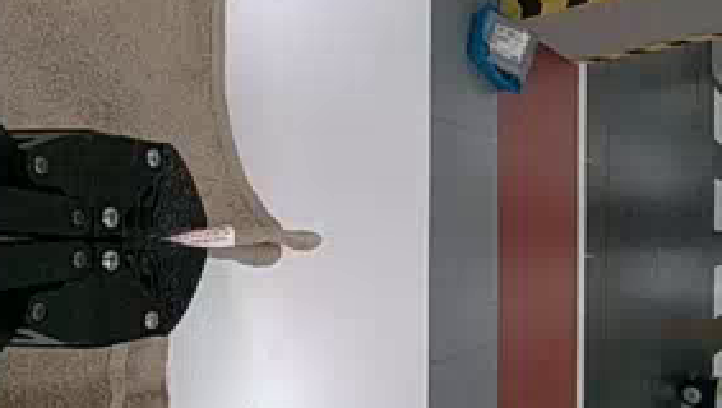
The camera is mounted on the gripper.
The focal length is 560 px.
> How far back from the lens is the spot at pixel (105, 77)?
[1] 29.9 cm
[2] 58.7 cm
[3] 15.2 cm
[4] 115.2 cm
1
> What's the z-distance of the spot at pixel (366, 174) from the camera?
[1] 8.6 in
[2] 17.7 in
2
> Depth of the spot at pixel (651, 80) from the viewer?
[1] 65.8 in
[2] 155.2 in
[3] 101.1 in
2
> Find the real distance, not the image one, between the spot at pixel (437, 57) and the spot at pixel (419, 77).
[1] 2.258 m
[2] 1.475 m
2
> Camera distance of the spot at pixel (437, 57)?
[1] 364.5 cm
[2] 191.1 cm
2
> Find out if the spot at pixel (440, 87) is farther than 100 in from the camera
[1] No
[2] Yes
1
